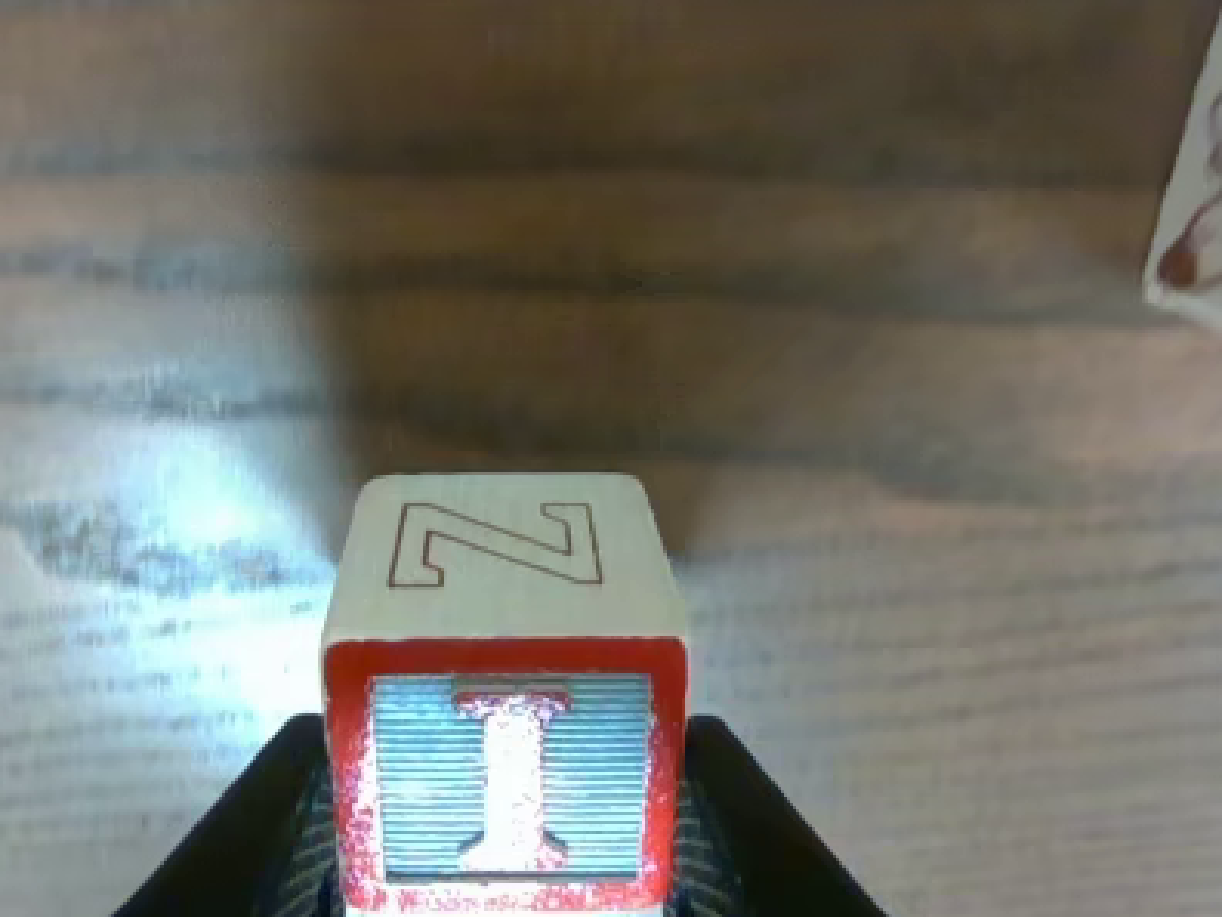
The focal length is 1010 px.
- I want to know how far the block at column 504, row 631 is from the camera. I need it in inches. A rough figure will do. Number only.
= 3
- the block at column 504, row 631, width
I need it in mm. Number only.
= 28
